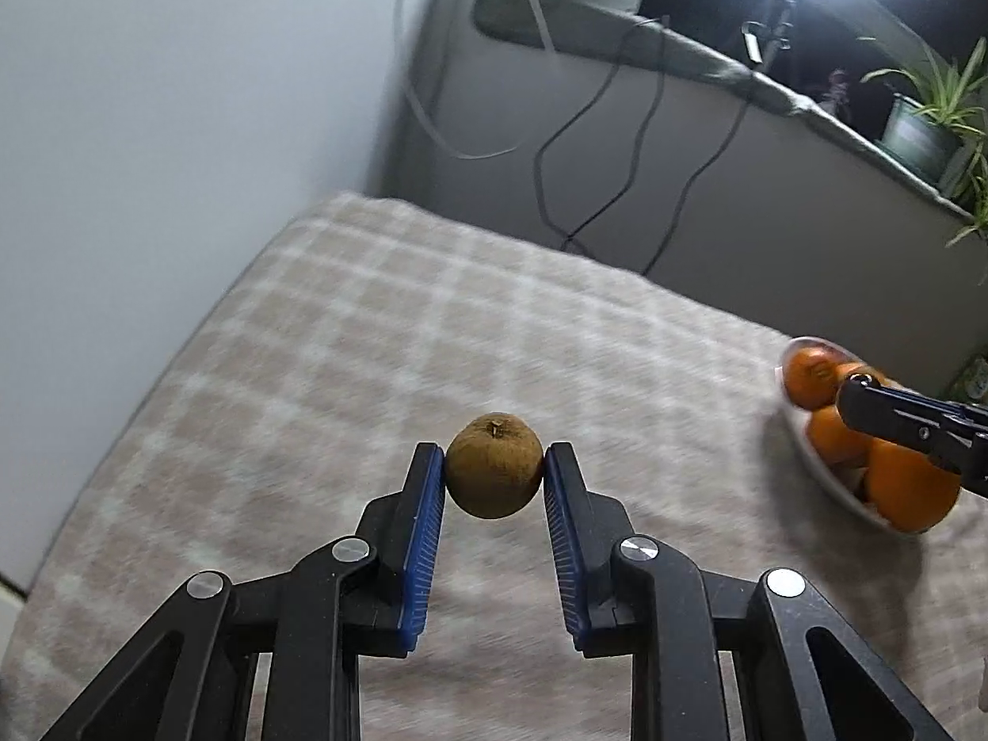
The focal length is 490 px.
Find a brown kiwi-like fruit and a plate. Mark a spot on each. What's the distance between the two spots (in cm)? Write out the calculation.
Brown kiwi-like fruit: at (493, 471), depth ≈ 11.4 cm
Plate: at (796, 418), depth ≈ 24.7 cm
Offset across the image ≈ 18.0 cm
Depth offset = 24.7 - 11.4 = 13.3 cm
Straight-line distance = sqrt(offset across the image^2 + depth offset^2) = sqrt(18.0^2 + 13.3^2) = 22.4 cm
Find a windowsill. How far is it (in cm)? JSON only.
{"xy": [589, 32], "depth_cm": 48.0}
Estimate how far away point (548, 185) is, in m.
0.595
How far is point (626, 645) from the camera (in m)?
0.067
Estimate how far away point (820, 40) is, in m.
0.952
